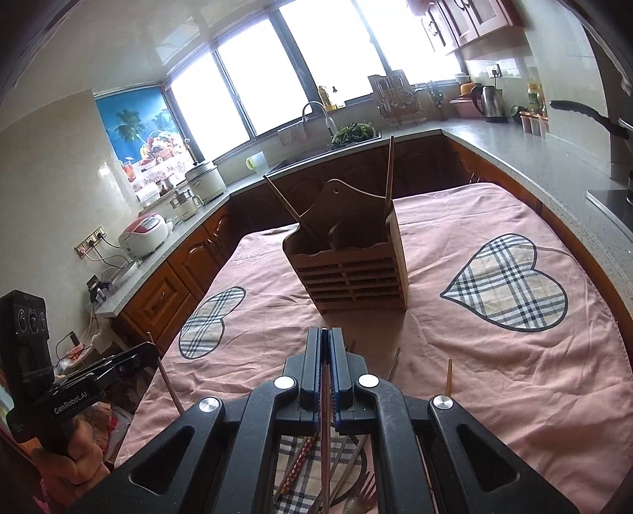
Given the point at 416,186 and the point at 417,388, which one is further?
the point at 416,186

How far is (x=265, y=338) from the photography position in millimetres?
388

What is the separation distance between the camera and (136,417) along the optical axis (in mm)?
314

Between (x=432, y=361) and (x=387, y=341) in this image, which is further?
(x=387, y=341)

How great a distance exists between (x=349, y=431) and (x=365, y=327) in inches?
10.88

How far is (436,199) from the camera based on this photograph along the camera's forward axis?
54.5cm

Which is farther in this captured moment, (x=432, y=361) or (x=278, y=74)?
(x=278, y=74)

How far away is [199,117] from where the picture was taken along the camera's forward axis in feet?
6.209

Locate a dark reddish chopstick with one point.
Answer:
(325, 442)

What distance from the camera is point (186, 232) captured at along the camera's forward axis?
1.206 meters

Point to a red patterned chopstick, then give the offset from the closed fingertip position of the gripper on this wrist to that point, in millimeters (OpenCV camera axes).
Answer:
[300,454], offset (-24, 165, 83)

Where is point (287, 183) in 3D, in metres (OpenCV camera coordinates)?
(-0.211, -0.549, 1.442)

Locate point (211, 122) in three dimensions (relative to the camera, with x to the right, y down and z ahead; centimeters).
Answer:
(-110.7, -148.8, 192.5)

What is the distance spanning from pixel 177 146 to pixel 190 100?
0.530 m

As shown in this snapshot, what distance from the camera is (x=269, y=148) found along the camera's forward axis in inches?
73.03

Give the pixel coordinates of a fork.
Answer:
(365, 490)

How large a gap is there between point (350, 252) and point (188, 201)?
62.48 inches

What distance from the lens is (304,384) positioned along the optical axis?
3.10 inches

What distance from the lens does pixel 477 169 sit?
725 mm

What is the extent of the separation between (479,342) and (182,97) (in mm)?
2916
